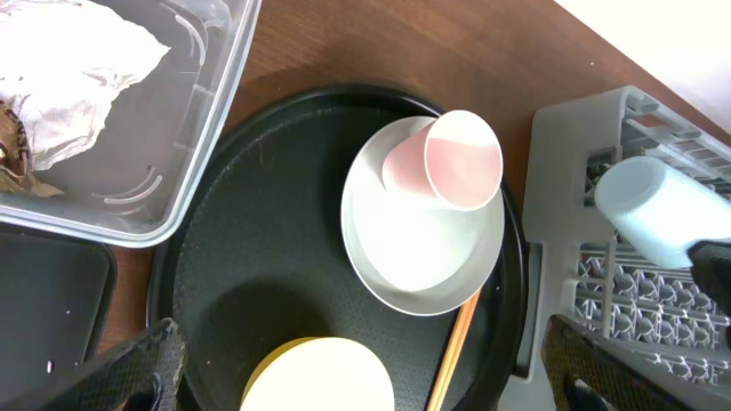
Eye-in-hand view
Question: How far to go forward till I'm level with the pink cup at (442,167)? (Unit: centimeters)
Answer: 20 centimeters in the pointing direction.

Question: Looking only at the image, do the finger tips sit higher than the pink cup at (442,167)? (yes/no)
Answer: No.

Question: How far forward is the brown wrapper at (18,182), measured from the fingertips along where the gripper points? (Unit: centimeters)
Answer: 12 centimeters.

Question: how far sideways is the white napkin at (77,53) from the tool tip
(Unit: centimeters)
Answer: Should be 18 centimeters left.

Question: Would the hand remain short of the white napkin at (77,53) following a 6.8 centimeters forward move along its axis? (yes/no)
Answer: yes

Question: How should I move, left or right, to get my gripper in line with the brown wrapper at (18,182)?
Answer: Pretty sure it's left.

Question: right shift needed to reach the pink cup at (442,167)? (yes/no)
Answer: yes

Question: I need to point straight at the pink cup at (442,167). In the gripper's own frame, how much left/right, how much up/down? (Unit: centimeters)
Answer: Go 6 centimeters right and 3 centimeters down.

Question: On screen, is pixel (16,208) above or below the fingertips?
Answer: In the photo, pixel (16,208) is above the fingertips.

